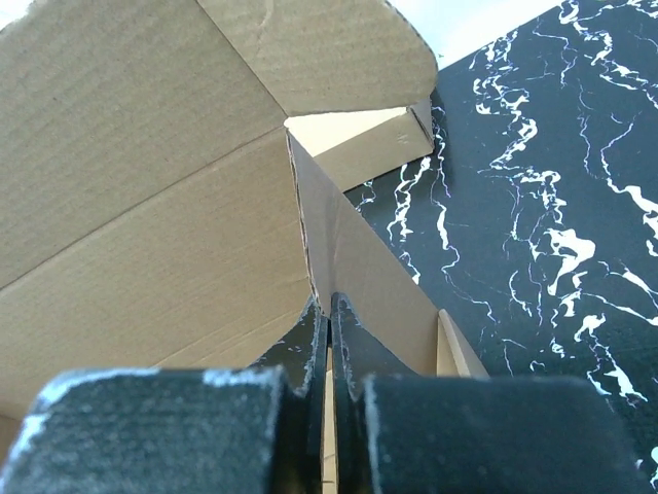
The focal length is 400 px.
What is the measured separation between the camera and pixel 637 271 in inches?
10.01

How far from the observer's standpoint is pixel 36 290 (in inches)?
7.71

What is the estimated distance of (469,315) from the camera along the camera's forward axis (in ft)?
0.996

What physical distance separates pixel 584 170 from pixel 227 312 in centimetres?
29.7

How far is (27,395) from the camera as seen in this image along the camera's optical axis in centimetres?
23.9

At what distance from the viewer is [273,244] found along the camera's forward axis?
0.597 ft

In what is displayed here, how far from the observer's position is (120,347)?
0.226 m

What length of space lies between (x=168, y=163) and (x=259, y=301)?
0.271ft

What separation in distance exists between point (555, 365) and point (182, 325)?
224 mm

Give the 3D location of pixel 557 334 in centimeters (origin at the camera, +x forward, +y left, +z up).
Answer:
(25.9, -14.6, -5.4)

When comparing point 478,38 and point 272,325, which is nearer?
point 272,325

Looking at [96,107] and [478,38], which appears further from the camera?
[478,38]

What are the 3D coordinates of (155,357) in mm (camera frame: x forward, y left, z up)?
(230, 102, -61)

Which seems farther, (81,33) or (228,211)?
(228,211)

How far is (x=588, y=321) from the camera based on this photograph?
253mm

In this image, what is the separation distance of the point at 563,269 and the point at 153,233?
26.5 cm

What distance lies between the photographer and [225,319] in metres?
0.213
